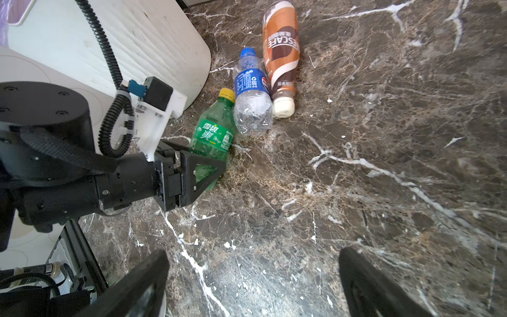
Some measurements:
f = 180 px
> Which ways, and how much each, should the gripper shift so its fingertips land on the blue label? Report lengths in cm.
0.0 to the left, 6.4 up and 22.7 forward
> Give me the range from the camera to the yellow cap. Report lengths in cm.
29.4
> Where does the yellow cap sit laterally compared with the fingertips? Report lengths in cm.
4.1 to the left
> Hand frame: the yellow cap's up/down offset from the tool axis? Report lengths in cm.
4.4 up
